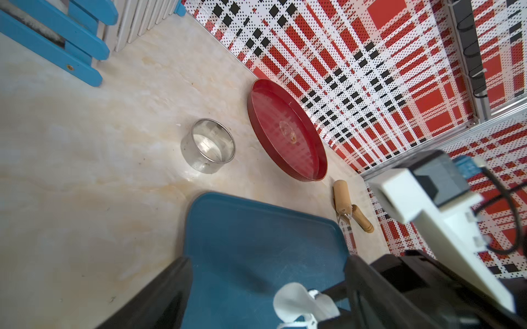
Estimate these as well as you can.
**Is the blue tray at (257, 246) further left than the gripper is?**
yes

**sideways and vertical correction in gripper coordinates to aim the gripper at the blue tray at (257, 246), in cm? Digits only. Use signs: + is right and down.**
[-1.3, 13.1]

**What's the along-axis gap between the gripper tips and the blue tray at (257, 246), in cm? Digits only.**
12.2

